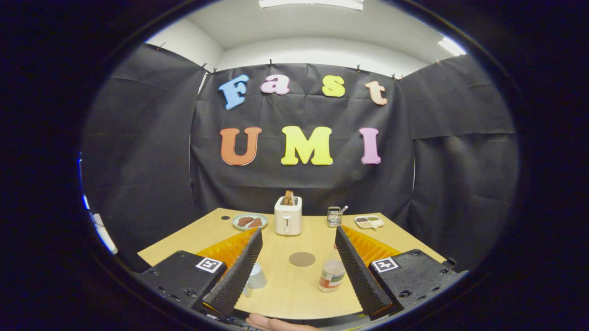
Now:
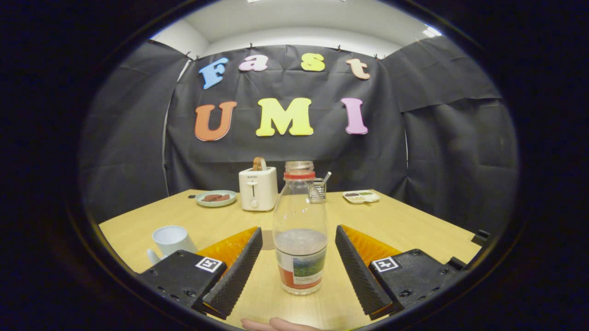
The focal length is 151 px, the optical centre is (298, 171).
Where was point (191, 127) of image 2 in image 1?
[217, 149]
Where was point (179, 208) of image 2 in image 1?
[219, 233]
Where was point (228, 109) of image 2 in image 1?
[253, 135]
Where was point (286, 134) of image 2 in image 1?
[309, 163]
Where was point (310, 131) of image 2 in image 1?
[330, 161]
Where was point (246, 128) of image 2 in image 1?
[271, 155]
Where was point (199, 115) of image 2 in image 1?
[224, 138]
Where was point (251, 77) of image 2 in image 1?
[273, 100]
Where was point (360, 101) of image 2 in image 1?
[376, 130]
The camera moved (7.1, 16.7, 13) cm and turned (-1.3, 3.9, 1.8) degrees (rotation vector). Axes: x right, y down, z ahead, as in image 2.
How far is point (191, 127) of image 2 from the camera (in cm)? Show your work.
In image 1: (217, 149)
Lens distortion: too large to triangulate
Estimated depth ≈ 82.8 cm
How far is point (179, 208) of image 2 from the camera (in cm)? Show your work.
In image 1: (219, 233)
Lens distortion: too large to triangulate
Estimated depth ≈ 44.1 cm
